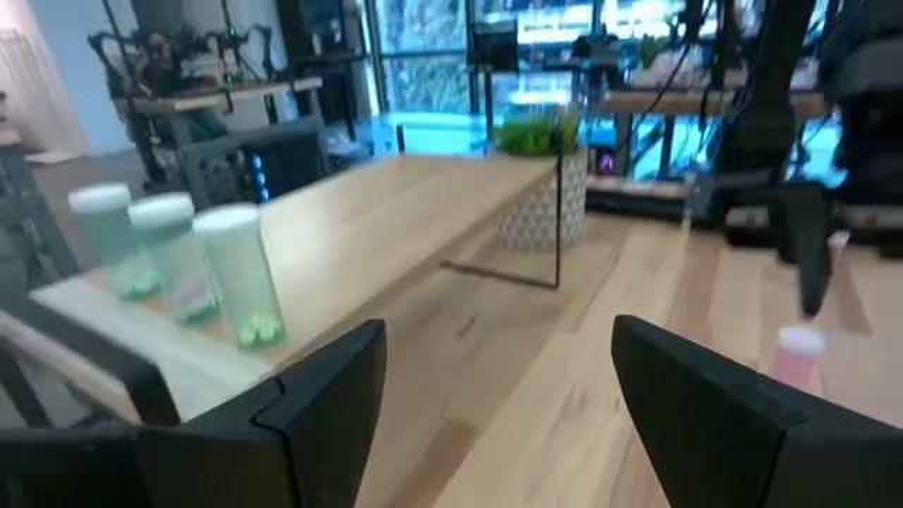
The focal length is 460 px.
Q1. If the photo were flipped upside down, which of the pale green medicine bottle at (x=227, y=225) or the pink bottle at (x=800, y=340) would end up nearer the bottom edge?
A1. the pale green medicine bottle

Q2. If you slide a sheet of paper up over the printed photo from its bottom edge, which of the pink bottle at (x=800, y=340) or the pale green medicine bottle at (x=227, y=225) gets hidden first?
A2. the pink bottle

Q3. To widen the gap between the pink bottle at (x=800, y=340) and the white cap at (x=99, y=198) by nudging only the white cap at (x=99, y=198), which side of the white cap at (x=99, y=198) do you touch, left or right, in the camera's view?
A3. right

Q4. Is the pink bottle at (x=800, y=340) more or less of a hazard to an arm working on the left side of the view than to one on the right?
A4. less

